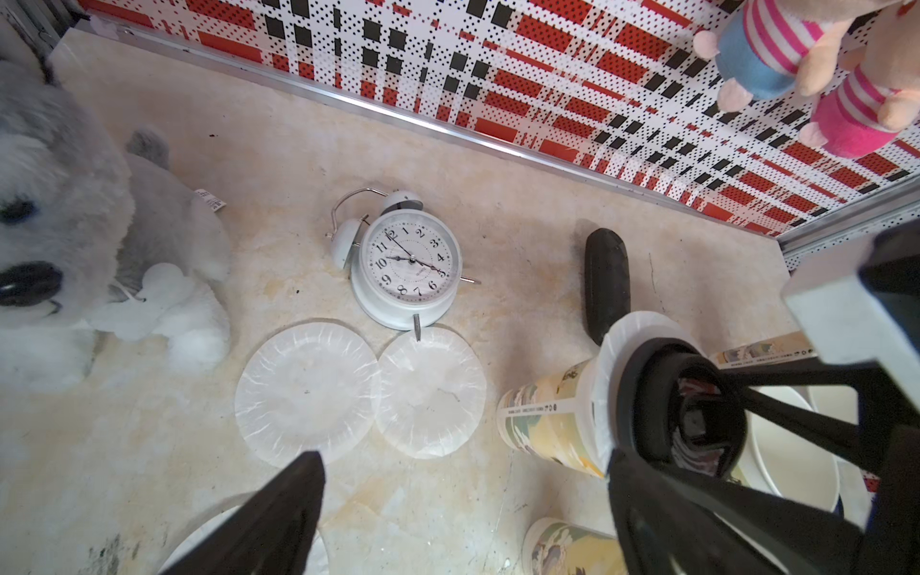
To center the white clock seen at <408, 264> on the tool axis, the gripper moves 5.7 cm left and 4.3 cm down.
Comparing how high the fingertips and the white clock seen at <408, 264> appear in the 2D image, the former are lower.
